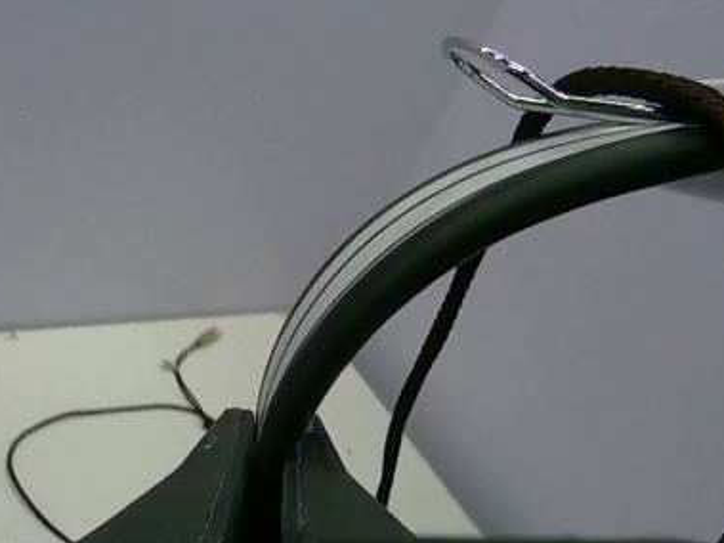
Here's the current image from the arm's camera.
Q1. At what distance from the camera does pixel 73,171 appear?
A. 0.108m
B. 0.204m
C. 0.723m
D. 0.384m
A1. C. 0.723m

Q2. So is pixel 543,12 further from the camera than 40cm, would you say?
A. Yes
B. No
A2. A. Yes

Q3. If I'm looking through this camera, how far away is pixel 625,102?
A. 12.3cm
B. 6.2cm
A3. A. 12.3cm

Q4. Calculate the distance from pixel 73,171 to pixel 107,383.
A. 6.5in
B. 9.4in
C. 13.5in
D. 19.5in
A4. B. 9.4in

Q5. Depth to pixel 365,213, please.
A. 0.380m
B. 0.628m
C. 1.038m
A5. C. 1.038m

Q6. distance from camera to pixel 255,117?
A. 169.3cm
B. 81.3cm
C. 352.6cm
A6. B. 81.3cm

